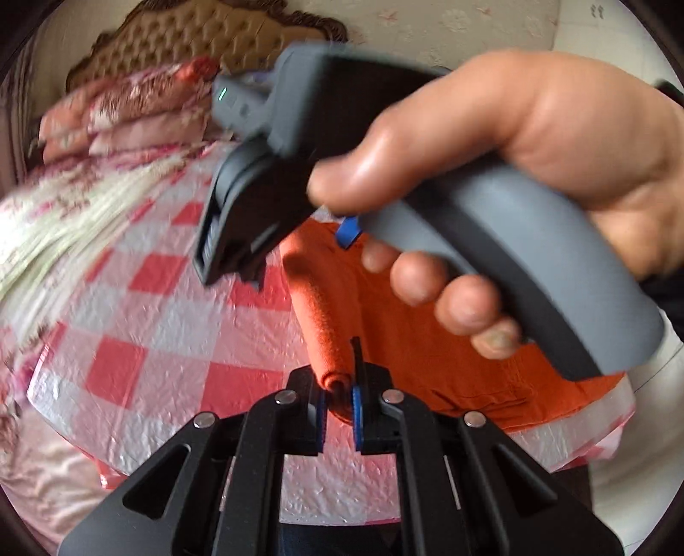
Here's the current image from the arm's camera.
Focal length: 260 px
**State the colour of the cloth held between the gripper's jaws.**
The cloth is orange.

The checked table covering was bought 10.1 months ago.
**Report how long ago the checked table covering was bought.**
10.1 months ago

**Estimate the true distance between the point at x=448, y=302 and the orange pants @ x=419, y=338. [millimeters] No need to be exact. Answer in JSON.**
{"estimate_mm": 162}

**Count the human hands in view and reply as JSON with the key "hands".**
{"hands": 1}

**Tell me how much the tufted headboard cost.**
Can't tell from the photo.

